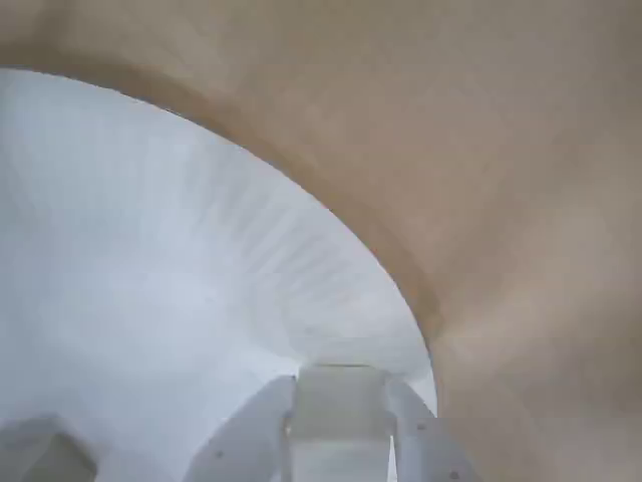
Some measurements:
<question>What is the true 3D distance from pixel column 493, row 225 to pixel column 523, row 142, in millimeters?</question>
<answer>Roughly 20 millimeters</answer>
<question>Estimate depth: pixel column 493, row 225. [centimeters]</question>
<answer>Roughly 8.8 centimeters</answer>
